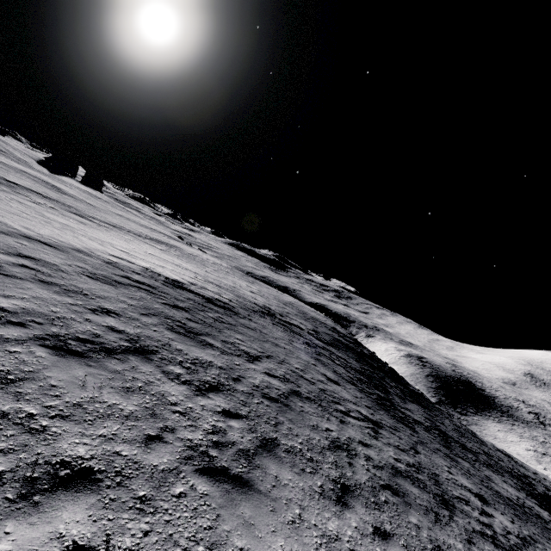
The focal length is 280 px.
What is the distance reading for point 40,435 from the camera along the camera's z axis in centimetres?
402

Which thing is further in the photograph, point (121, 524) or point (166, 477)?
point (166, 477)

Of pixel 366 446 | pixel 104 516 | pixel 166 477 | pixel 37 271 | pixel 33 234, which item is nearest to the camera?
pixel 104 516

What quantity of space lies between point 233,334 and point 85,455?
9.25 meters

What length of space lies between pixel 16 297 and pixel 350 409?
12884 millimetres

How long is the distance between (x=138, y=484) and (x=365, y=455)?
769cm

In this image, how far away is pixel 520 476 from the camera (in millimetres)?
24297

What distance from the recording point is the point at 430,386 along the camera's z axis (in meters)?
78.6

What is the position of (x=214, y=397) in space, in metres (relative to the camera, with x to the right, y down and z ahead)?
(-1.62, 3.25, 7.34)

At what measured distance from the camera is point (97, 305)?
348 inches

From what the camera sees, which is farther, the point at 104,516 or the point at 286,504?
the point at 286,504

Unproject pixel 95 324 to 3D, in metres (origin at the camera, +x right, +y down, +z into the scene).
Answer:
(-5.03, 1.36, 7.68)

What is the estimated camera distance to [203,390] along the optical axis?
24.2 feet

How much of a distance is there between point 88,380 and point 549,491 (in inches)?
1569

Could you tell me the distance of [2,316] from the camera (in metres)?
5.98

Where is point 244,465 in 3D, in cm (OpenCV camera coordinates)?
(-63, 381, 553)

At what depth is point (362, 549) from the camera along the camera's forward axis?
5.21 metres

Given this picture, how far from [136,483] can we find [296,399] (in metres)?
6.86

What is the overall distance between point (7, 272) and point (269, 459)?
8.98m

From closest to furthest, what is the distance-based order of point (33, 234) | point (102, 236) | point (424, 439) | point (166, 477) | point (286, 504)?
point (166, 477) < point (286, 504) < point (33, 234) < point (424, 439) < point (102, 236)

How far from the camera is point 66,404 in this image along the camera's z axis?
4.74 meters

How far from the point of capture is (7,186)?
2175cm

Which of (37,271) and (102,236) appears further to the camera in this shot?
(102,236)
